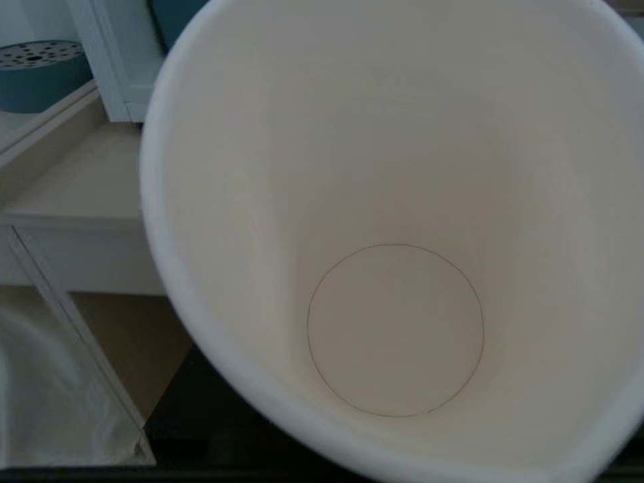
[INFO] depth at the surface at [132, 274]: 41.6 cm
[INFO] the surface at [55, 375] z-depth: 70.3 cm
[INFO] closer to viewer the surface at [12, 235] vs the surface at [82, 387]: the surface at [12, 235]
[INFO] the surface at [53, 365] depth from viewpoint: 69.8 cm
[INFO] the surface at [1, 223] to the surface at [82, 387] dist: 41.7 cm
